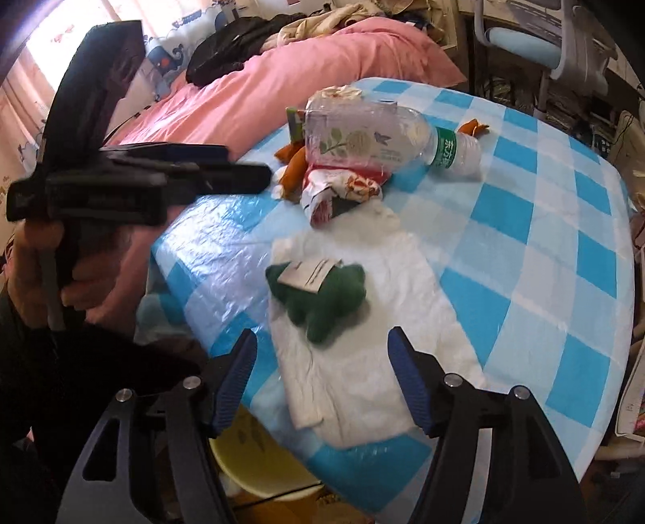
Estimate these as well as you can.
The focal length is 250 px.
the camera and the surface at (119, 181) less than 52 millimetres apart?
no
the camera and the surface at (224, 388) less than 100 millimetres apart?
yes
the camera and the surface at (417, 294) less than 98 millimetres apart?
no
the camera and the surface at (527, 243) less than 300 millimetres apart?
yes
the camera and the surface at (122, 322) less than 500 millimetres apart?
yes
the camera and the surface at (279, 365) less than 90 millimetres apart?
no
